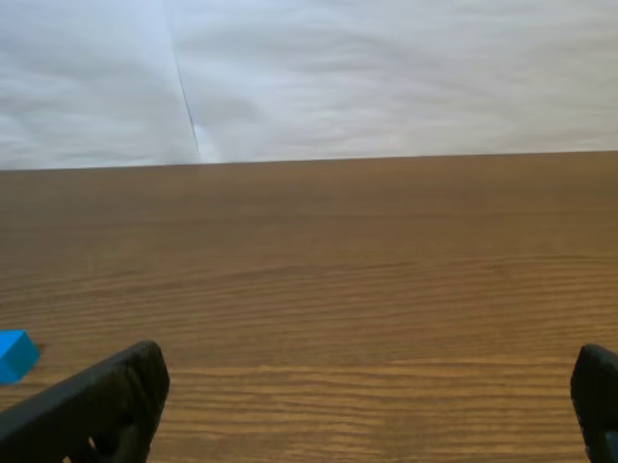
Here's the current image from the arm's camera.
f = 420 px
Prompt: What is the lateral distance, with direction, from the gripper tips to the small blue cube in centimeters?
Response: left 26.3

